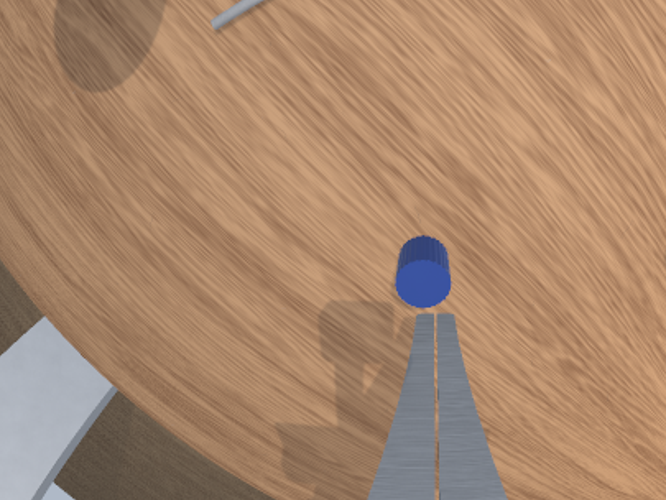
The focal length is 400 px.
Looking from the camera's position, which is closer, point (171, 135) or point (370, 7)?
point (370, 7)

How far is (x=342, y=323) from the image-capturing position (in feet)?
0.697

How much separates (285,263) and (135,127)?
0.111 metres

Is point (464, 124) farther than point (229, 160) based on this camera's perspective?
No

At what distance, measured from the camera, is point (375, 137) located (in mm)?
167

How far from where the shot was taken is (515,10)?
0.130 meters

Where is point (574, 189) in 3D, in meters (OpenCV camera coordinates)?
(0.110, -0.027, 0.155)

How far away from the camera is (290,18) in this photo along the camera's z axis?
0.153 metres

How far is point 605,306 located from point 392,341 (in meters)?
0.120

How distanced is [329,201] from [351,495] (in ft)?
0.834

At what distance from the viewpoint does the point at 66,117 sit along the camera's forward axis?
201 millimetres

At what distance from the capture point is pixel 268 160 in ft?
0.599

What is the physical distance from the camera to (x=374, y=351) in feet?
0.711

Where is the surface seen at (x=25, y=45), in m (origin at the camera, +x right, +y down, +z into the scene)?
(-0.218, -0.124, 0.189)

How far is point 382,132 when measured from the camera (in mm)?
165

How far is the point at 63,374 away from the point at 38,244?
99.7 cm
